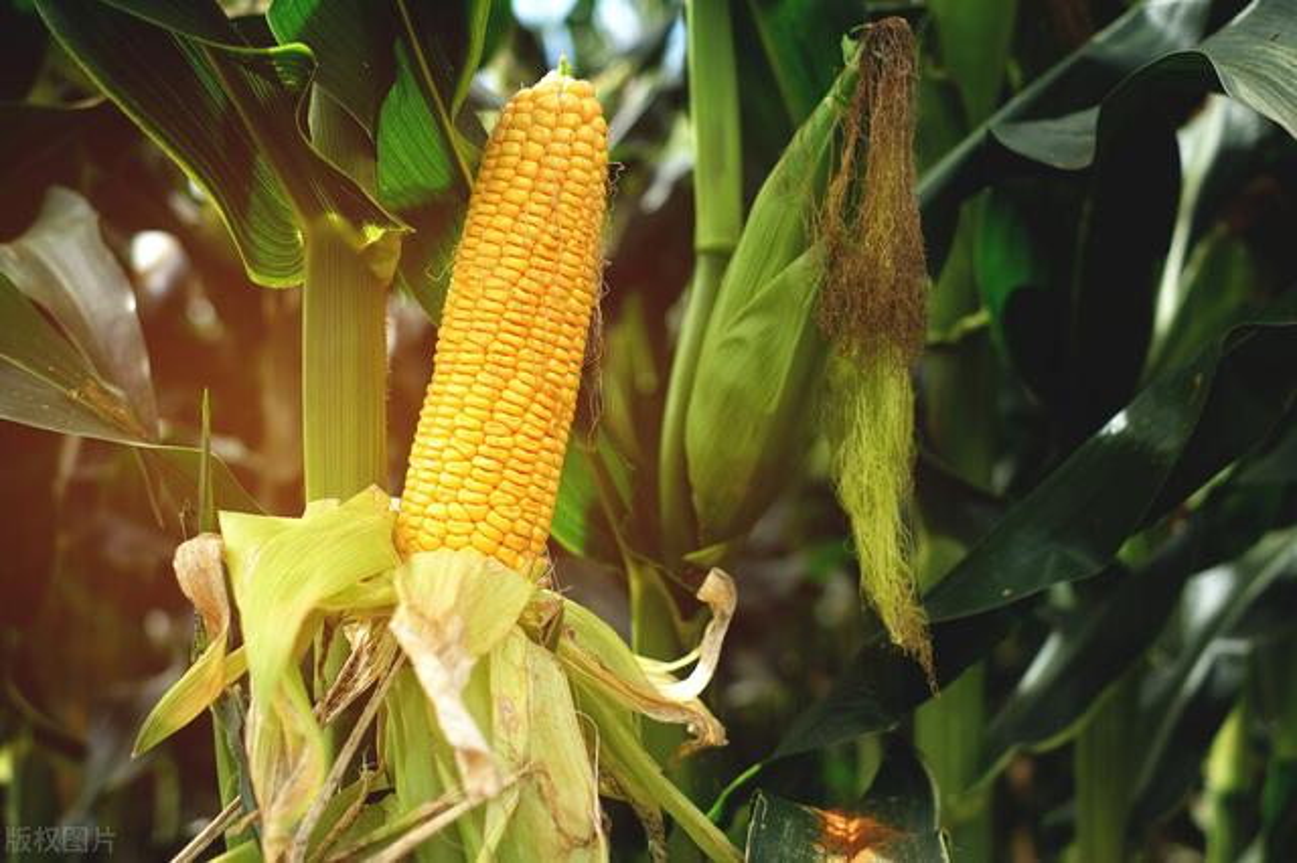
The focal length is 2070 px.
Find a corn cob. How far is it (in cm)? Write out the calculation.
Position in the image: (511, 335)
Edges: (467, 545), (564, 75)
Size in pixels = √((564 - 467)² + (545 - 75)²) = 480 px
True size ≈ 17.5 cm
Distance from the camera = focal length · true size / size in pixels = 2070 · 17.5 / 480 = 75.5 cm
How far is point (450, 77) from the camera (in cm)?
81.2
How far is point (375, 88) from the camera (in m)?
0.80
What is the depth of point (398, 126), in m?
0.81
